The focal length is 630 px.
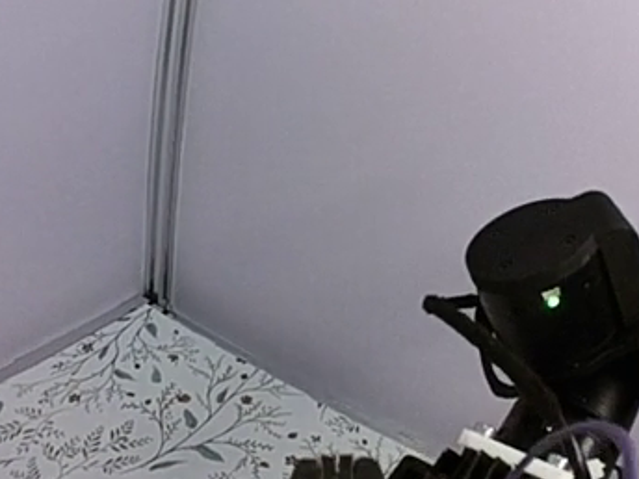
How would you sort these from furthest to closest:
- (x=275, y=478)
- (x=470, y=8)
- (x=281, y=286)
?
(x=281, y=286) → (x=275, y=478) → (x=470, y=8)

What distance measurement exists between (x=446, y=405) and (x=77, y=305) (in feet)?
1.592

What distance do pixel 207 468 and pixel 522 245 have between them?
1.625ft

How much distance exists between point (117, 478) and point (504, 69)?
558 mm

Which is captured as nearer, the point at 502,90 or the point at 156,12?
the point at 502,90

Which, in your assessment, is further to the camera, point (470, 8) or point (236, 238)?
point (236, 238)

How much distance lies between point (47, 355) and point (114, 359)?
85 millimetres

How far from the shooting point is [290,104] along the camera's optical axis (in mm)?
707

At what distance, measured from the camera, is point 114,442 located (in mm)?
637

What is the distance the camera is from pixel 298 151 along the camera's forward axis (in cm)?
72.3

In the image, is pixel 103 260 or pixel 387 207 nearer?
pixel 387 207

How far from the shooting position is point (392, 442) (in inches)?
27.99

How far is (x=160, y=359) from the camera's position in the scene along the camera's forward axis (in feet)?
2.530

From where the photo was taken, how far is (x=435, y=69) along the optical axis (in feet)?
1.990

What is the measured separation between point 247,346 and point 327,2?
18.65 inches

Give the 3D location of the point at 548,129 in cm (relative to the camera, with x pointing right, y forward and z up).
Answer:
(21.9, 57.0, 10.2)

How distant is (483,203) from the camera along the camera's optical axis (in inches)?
24.78

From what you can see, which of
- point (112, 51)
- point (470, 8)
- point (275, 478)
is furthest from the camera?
point (112, 51)

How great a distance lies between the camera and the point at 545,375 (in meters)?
0.248

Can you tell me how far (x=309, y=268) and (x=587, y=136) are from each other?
0.366 meters

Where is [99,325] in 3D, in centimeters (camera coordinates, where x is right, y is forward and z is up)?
(-28.9, 80.1, -11.8)

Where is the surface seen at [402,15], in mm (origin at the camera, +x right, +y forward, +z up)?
(83, 605, 224)

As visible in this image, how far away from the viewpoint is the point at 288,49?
0.683 metres
